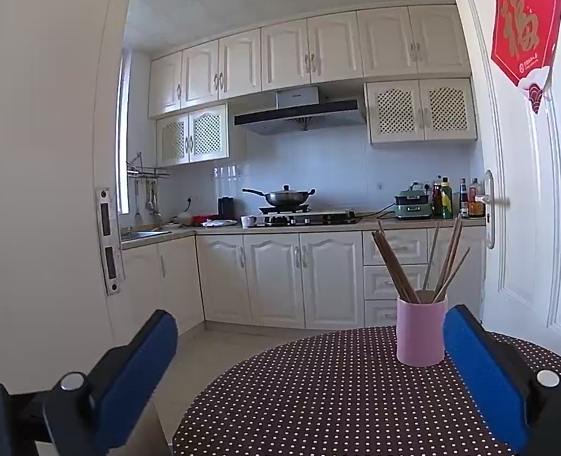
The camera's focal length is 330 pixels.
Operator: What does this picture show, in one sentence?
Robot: A gripper with blue fingers reaches over a polka-dot-covered table toward a pink cup of sticks, with a kitchen of white cabinets, a stove and a range hood behind.
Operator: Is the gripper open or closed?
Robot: Open
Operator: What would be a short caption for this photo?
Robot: Gripper at a table facing a white kitchen
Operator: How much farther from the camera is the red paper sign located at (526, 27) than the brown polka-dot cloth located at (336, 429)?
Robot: Around 157 mm.
